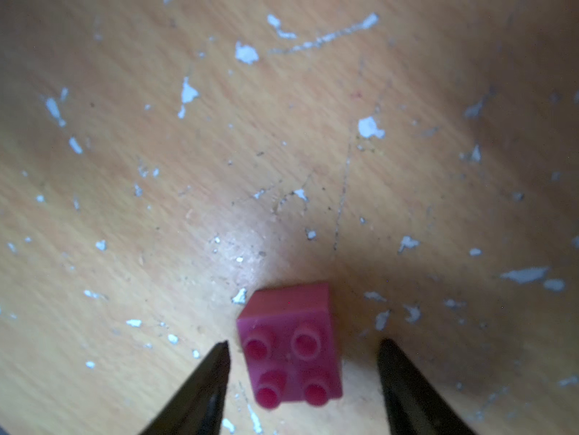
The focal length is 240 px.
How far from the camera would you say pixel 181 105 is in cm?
9.4

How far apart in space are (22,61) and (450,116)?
0.166 m

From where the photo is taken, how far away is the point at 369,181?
0.087m

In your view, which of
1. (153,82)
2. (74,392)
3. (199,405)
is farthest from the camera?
(74,392)

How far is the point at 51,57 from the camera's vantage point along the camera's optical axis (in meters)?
0.098

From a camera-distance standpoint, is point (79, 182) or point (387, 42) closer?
point (387, 42)

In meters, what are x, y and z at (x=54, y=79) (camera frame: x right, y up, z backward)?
(-0.095, 0.052, -0.100)

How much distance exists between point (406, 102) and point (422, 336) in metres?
0.081

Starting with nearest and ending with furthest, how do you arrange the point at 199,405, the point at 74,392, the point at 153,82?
the point at 199,405 → the point at 153,82 → the point at 74,392

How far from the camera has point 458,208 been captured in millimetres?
84

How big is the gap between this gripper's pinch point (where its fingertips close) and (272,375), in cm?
1.9

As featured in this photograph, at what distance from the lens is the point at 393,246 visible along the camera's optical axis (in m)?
0.090

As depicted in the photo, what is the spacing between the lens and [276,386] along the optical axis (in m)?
0.076

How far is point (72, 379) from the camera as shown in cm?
12.6

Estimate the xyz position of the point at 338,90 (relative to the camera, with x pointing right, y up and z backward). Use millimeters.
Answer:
(17, 41, -84)

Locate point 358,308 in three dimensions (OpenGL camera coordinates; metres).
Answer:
(0.027, -0.033, -0.096)

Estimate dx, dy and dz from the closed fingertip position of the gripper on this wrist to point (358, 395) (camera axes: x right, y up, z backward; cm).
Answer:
(2.6, -2.0, -0.6)

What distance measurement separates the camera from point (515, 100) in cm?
7.6

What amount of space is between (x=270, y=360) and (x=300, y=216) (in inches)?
1.85

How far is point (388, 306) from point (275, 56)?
0.096 m

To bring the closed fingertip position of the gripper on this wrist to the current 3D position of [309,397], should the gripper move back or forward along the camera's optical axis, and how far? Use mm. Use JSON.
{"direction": "back", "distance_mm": 19}

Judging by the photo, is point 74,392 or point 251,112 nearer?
point 251,112

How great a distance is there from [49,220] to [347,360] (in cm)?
14.2

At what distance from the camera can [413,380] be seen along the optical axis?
0.239 ft

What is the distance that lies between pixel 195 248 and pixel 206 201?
0.76 inches

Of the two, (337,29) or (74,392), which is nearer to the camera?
(337,29)

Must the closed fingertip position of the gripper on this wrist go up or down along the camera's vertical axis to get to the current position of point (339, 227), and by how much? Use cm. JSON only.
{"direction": "up", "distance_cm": 4.6}
